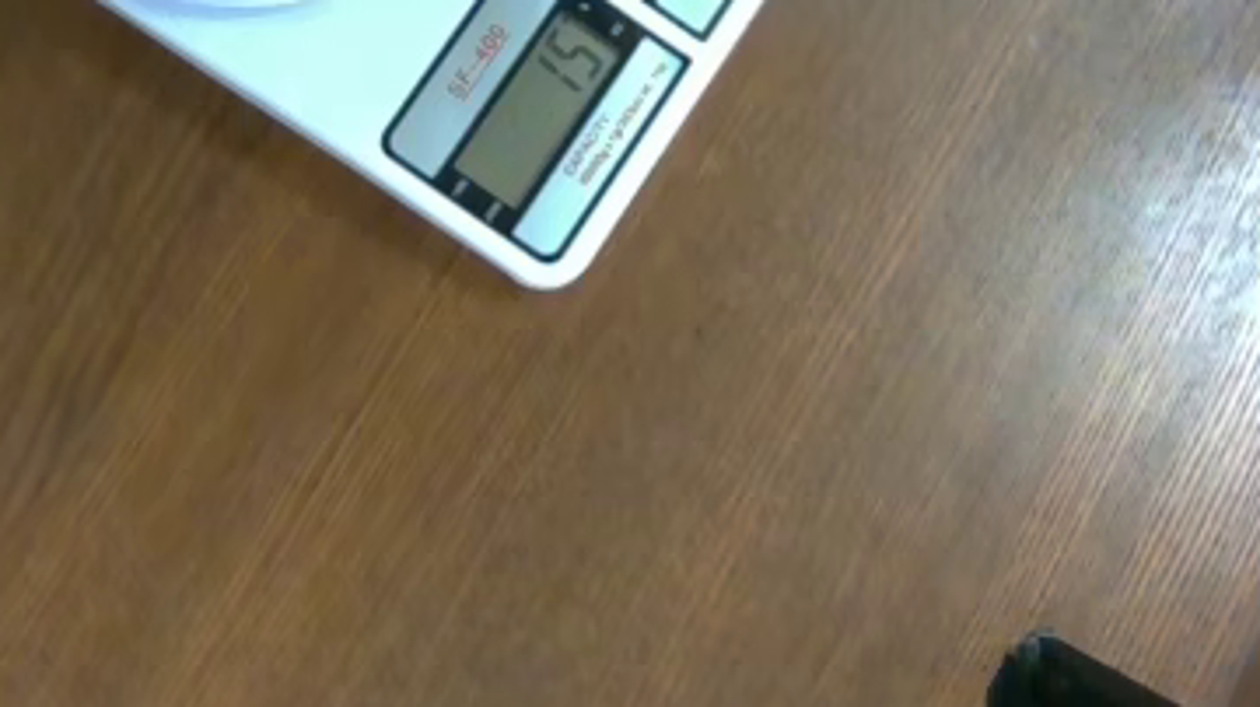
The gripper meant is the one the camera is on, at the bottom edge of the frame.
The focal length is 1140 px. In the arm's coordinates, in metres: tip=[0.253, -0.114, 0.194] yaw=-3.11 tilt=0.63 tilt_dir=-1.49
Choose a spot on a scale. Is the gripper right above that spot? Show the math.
Scale: at (477, 26)
Going straight down, the gripper lands at: (495, 550)
Offset right in the image ≈ -0.006 m
Offset up in the image ≈ 0.134 m
Image right, in the arm's axes = (cos(yaw), sin(yaw)) = (cos(-3.11), sin(-3.11)) = (-1.000, -0.032)
Image up, in the arm's axes = (-sin(yaw), cos(yaw)) = (0.032, -1.000)
Move = offset right × image right + offset up × image up = -0.006 × (-1.000, -0.032) + 0.134 × (0.032, -1.000) = (0.010, -0.134) m
Target = tip + move = (0.253, -0.114) + (0.010, -0.134) = (0.263, -0.248) m
Length of the move = √(0.010² + (-0.134)²) = 0.134 m
Lined up (within 0.02 m)? 0.134 ≥ 0.02, so no
